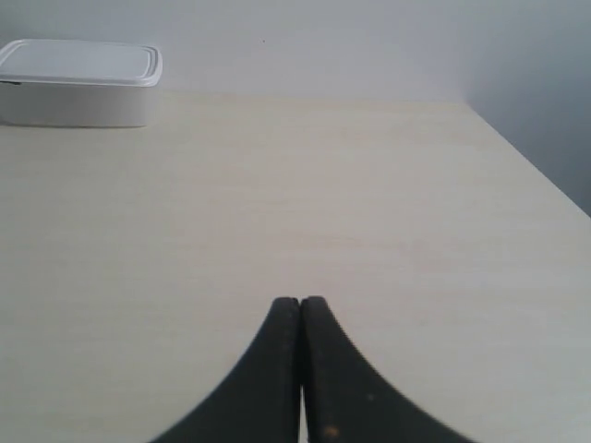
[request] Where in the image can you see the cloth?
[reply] I can't find the cloth in this picture.
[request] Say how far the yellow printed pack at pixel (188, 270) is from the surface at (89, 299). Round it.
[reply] I don't see any yellow printed pack in this image.
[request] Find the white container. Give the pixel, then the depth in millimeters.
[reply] (79, 81), 521 mm
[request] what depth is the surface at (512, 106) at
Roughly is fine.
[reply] It's 793 mm away.
